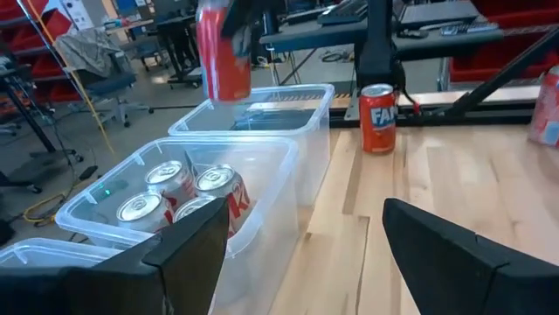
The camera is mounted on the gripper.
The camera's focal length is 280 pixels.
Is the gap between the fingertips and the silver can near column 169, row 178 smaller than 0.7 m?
Yes.

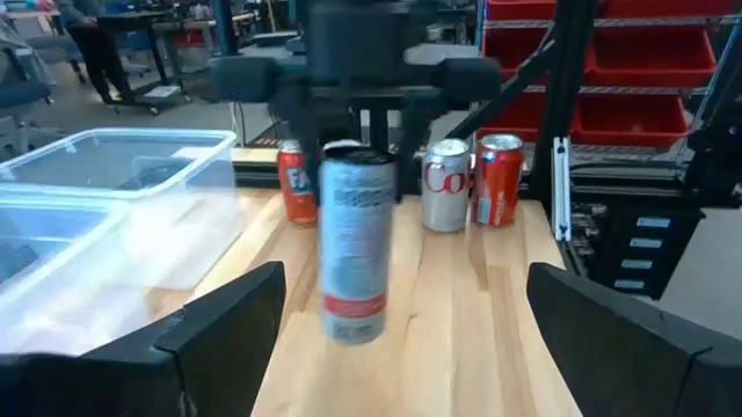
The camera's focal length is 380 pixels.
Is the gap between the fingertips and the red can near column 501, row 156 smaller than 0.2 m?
No.

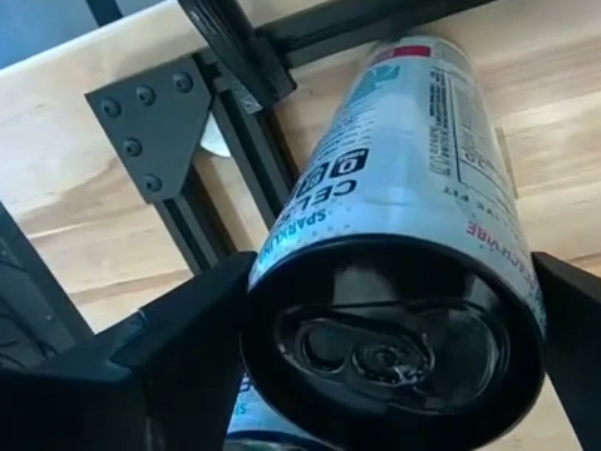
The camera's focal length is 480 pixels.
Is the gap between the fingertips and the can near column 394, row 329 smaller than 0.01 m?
No.

